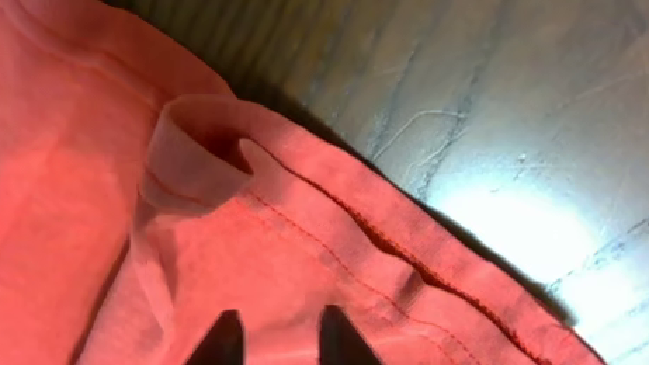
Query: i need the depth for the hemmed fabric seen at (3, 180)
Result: The range from the camera to the hemmed fabric seen at (3, 180) is 0.126 m.
